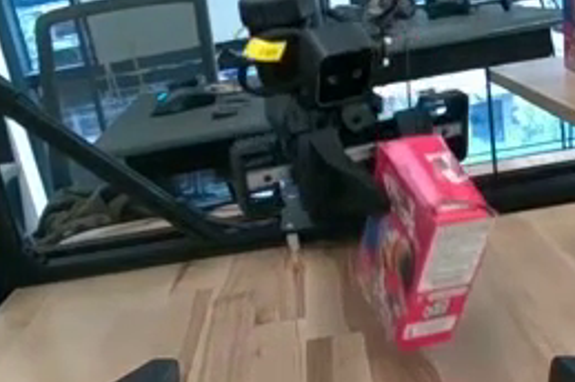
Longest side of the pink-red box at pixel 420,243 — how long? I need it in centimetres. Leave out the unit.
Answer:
13.4
